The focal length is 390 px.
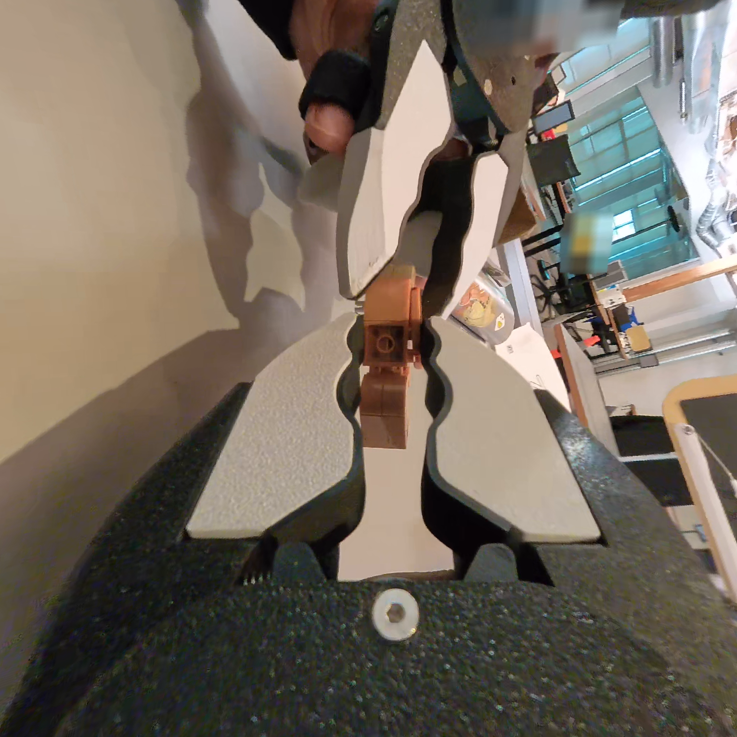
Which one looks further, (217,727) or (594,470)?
(594,470)

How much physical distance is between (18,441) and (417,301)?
0.121 metres

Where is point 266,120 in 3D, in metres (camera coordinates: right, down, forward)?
(-0.059, -0.147, 0.226)

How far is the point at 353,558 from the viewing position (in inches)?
7.59

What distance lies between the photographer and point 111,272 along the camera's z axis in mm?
139

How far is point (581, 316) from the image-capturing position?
4.463 metres

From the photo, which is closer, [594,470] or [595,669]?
[595,669]

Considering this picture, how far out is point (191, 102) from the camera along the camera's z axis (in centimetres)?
18.5

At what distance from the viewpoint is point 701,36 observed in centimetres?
424.5

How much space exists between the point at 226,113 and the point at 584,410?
1.739 m

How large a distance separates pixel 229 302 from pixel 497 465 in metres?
0.140

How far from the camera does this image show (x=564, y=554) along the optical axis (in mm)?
60

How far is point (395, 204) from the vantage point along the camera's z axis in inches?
5.21

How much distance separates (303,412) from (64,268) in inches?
3.94

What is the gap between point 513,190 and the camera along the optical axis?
7.32 inches

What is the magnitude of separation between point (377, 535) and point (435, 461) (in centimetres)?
15.1

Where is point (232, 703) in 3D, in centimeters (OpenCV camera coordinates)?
(-1.4, 3.6, 4.6)

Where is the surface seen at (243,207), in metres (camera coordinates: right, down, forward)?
(-0.062, -0.081, 0.194)

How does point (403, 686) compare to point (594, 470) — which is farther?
point (594, 470)

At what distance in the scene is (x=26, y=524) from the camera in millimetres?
108
